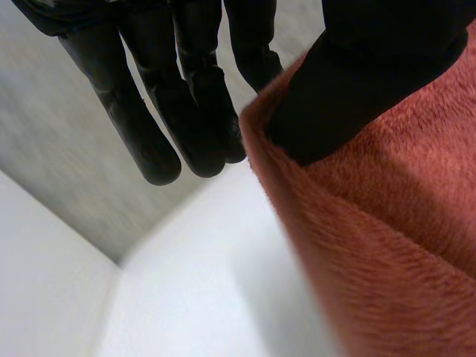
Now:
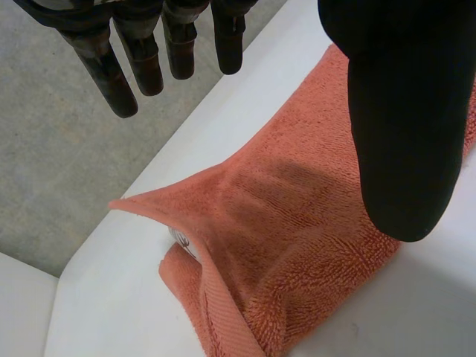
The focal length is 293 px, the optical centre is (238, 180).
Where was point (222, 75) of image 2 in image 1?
hidden
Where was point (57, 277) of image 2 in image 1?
[116, 261]
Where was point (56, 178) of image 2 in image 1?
[134, 173]
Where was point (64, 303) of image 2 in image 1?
[122, 293]
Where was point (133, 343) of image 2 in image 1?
out of view
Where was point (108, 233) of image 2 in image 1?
[172, 235]
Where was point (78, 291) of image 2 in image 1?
[137, 285]
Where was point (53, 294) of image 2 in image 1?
[112, 280]
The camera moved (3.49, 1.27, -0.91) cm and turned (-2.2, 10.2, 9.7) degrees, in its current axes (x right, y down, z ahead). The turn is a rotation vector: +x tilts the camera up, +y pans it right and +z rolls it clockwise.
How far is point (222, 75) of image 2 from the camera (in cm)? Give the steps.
Match in image 1: hidden, so can't triangulate
Estimated depth ≈ 66.9 cm
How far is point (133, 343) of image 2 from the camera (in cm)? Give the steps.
Match in image 1: out of view, so can't triangulate
Estimated depth ≈ 26.3 cm
